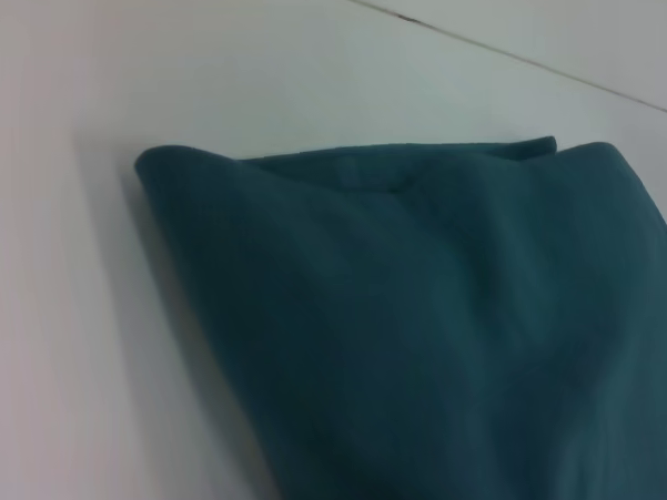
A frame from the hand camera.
Question: Please tell me the depth of the surface at 443,138 as seen from the camera.
Answer: about 0.322 m

Question: Is the surface at 117,330 or the surface at 564,38 the nearer one?
Answer: the surface at 117,330

Question: How far is the surface at 564,38 away from the surface at 72,156?
Answer: about 0.368 m

Question: In this image, which is closer: the surface at 14,400 or the surface at 72,156?
Answer: the surface at 14,400

Question: Please tell me whether the surface at 179,349 or the surface at 18,462 is farther from the camera.
Answer: the surface at 179,349

